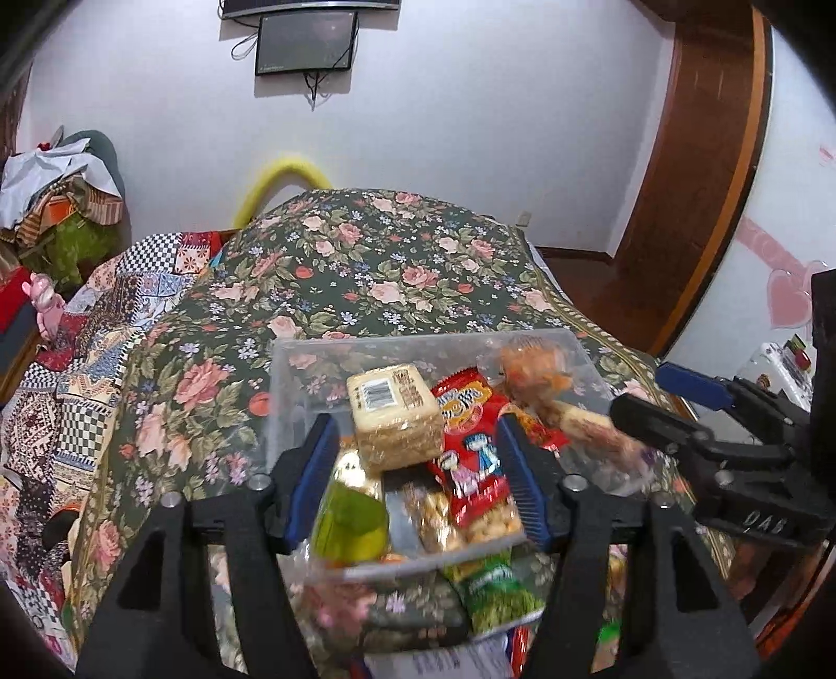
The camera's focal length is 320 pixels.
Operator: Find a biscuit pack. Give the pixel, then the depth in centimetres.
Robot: (392, 418), 18.8 cm
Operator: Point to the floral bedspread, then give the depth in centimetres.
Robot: (365, 272), 50.6 cm
